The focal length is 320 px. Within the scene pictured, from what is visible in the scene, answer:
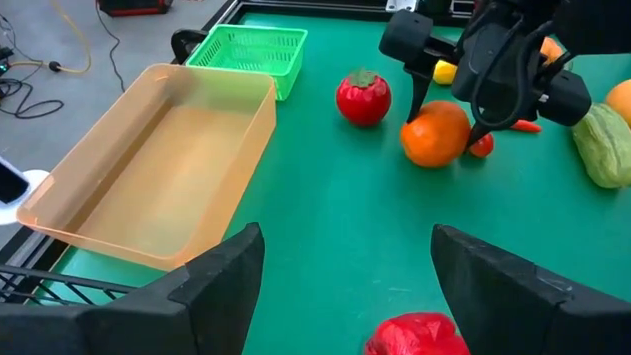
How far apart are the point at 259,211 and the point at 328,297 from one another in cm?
12.4

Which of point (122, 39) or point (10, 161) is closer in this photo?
point (10, 161)

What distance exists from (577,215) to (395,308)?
22.2 centimetres

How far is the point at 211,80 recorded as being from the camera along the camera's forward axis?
0.444 m

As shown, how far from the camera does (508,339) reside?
6.9 centimetres

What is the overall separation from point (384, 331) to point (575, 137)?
1.129ft

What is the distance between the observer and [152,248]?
1.145ft

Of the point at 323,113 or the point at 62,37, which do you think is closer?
the point at 323,113

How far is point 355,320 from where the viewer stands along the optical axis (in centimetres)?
29.1

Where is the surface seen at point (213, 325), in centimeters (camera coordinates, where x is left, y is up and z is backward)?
(2.1, -3.1, -6.8)

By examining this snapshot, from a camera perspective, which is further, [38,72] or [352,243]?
[38,72]

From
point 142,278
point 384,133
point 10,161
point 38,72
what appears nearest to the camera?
point 142,278

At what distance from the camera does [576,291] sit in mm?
61

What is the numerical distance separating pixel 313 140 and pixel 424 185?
0.495 ft

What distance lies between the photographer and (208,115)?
1.541 feet

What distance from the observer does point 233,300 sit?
0.257 feet

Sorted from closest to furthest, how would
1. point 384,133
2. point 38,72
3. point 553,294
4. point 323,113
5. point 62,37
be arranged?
point 553,294 < point 384,133 < point 323,113 < point 38,72 < point 62,37

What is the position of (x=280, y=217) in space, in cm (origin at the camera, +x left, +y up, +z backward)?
(3.9, -4.4, -36.1)

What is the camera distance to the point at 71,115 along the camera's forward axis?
1.849m

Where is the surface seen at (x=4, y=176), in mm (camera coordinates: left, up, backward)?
(1288, 4, -1348)

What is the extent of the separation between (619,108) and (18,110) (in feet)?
8.609

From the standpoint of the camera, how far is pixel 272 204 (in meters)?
0.372

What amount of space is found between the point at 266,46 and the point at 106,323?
0.531 metres
